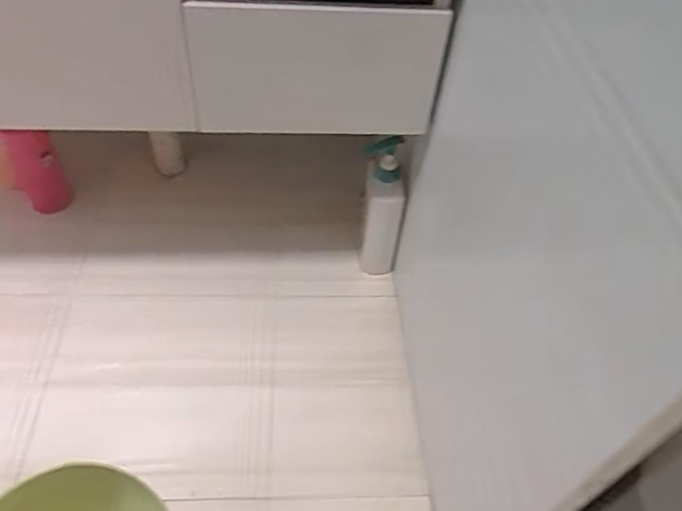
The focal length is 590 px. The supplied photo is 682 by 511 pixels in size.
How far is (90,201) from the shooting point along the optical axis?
3.548 feet

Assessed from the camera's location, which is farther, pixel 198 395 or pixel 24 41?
pixel 198 395

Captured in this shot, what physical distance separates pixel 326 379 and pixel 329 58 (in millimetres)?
442

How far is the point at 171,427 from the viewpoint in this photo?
30.75 inches

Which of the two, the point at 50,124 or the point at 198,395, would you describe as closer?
the point at 50,124

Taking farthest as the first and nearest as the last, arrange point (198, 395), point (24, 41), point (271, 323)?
point (271, 323), point (198, 395), point (24, 41)

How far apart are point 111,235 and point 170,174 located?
153 mm

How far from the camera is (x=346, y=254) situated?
97.7cm

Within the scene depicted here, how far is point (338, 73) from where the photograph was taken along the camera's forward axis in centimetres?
64.8

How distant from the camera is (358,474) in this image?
29.68 inches

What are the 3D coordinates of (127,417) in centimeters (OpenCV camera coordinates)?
(-28.1, 21.3, 78.2)

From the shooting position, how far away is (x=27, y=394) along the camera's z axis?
2.606 ft

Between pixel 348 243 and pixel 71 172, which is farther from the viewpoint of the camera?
pixel 71 172

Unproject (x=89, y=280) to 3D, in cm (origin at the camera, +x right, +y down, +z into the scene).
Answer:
(-38.6, 3.9, 91.4)

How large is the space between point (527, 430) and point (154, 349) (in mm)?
513

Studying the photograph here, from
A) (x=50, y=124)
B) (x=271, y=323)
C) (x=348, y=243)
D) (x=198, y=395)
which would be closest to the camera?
(x=50, y=124)

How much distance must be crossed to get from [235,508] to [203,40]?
53.7 cm

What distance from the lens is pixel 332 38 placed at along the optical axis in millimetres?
615

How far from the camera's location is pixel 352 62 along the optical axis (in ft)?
2.102

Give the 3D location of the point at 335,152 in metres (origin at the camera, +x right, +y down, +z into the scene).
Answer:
(-0.010, -0.179, 1.032)

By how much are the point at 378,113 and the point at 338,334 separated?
353mm

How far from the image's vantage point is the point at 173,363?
2.743ft

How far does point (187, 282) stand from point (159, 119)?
33.0cm
